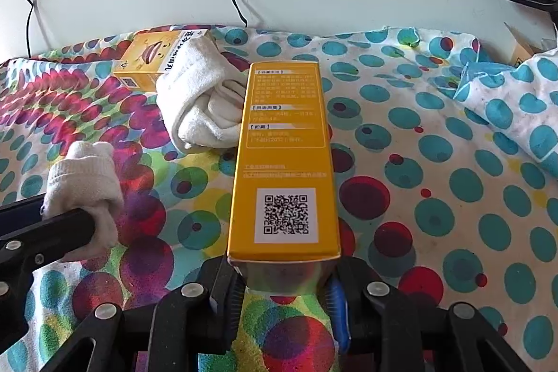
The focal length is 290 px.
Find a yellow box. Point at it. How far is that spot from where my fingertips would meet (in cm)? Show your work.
Where the fingertips would meet: pixel (285, 240), depth ≈ 12.9 cm
Yellow box: pixel (285, 250), depth ≈ 7.3 cm
Ahead = object depth − fingertip depth = 7.3 − 12.9 = -5.6 cm
Right of the fingertips ≈ -0.1 cm
Down from the fingertips ≈ -1.3 cm
Straight-line distance = √(ahead² + right² + down²) = √((-5.6)² + (-0.1)² + (-1.3)²) = 5.7 cm
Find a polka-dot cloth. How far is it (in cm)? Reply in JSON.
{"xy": [453, 214], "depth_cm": 14.1}
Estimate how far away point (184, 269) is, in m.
0.132
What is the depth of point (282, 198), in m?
0.081
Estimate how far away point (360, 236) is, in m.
0.139
